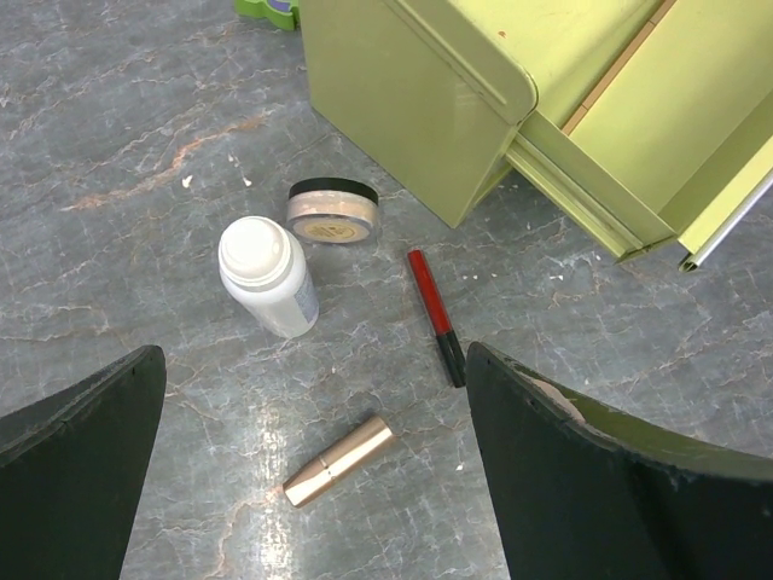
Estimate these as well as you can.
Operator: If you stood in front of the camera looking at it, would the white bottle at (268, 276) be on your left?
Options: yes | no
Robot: no
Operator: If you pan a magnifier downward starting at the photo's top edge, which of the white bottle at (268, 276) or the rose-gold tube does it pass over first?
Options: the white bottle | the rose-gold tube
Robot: the white bottle
